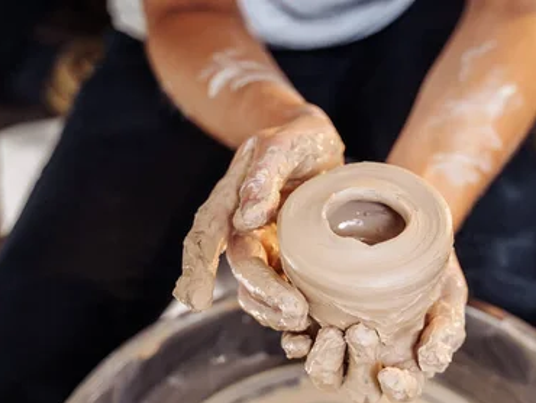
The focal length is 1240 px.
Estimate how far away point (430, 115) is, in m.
0.91
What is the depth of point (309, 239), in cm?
63.6
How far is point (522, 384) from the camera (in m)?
0.84
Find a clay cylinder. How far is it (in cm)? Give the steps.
Pixel: (368, 251)
Endpoints: (307, 181), (425, 315)
Span in pixels = √((425 − 307)² + (315 − 181)²) = 179 px
Physical span ≈ 9.2 cm
Depth = focal length × physical span / span in pixels = 1240 × 9.2 / 179 = 63.7 cm
